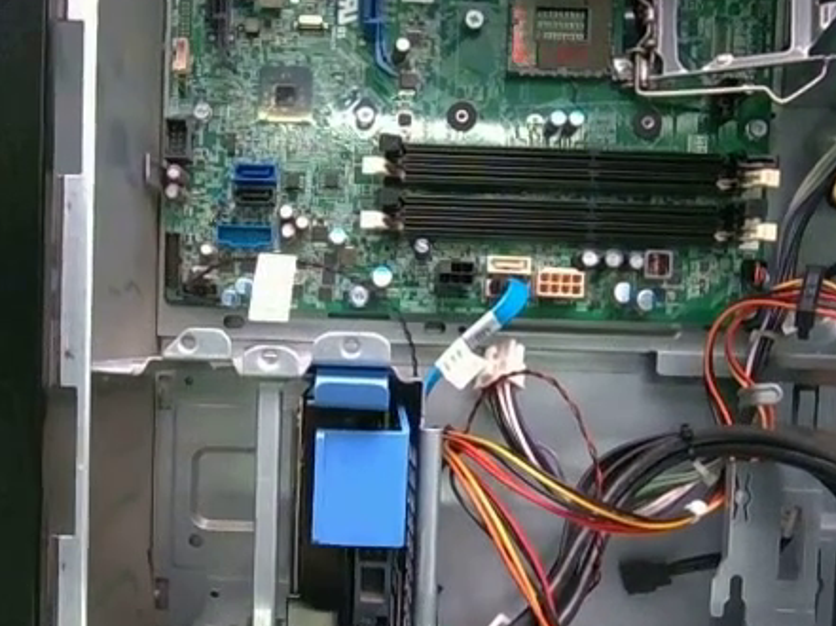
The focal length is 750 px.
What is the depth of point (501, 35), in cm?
30.4
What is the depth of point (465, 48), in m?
0.305
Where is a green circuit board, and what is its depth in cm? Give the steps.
Location: (273, 82)
Edge pixels: (167, 115), (770, 115)
Size in pixels = 770 - 167 = 603 px
Physical size ≈ 24.7 cm
Depth = focal length * physical size / size in pixels = 750 * 24.7 / 603 = 30.7 cm
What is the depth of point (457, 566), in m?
0.327
